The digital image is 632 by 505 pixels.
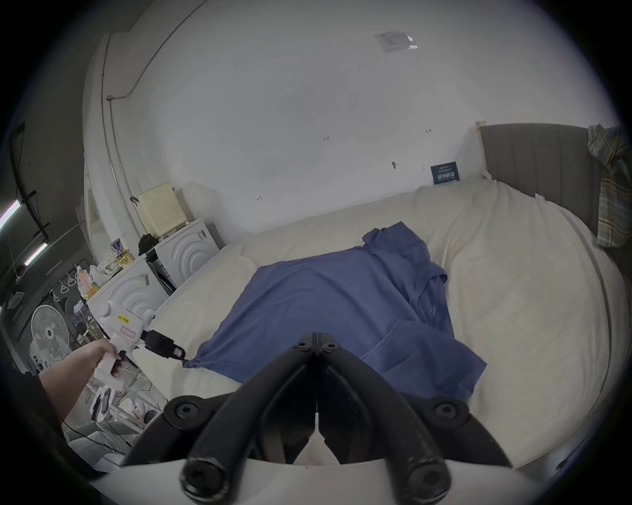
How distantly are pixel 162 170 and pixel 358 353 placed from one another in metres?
2.451

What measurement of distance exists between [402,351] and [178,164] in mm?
2173

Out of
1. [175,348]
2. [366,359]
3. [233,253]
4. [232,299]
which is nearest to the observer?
[366,359]

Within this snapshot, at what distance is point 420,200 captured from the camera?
784 mm

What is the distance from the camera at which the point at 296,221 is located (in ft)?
4.481

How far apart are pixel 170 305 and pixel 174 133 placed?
1628mm

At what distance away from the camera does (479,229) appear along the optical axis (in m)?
0.397

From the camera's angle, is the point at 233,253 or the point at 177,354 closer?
the point at 177,354

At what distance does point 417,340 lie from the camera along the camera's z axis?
0.260 metres

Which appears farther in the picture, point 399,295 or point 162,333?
point 162,333

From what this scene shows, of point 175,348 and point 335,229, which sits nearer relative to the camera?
point 175,348

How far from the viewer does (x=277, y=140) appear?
1092 mm

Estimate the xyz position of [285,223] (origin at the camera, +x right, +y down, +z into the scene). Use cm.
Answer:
(-23.5, -22.4, 140.2)

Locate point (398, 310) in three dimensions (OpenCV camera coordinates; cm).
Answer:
(16.2, 11.4, 33.4)

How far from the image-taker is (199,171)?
54.52 inches

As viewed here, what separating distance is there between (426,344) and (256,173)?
139.6 cm

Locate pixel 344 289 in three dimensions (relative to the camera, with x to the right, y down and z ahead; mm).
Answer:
(71, 91, 456)

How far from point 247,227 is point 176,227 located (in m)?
0.723

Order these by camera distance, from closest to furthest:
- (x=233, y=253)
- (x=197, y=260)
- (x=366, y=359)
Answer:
(x=366, y=359) → (x=233, y=253) → (x=197, y=260)

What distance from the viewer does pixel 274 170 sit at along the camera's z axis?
1213 millimetres

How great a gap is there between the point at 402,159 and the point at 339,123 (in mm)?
435

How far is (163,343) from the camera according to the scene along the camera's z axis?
0.313 meters

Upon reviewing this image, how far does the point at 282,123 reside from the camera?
1022 millimetres
